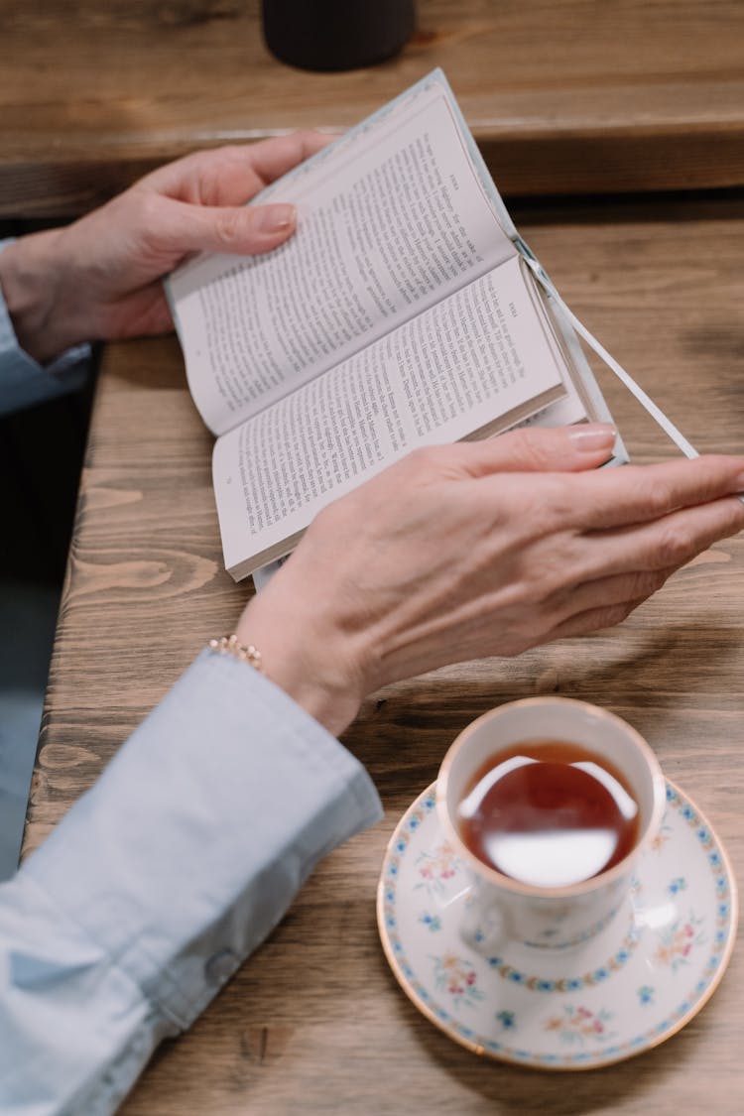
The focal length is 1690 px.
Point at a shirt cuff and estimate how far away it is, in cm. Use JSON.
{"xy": [202, 832], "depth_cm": 59.4}
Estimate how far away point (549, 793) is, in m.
0.604
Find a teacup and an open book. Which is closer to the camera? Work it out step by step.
Teacup: at (535, 901), depth: about 56.2 cm
Open book: at (373, 324), depth: about 77.4 cm
Depths: 56.2 < 77.4
Closer to the camera: teacup
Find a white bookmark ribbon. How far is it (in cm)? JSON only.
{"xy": [610, 359], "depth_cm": 71.3}
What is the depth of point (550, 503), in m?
0.652
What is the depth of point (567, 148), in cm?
90.7
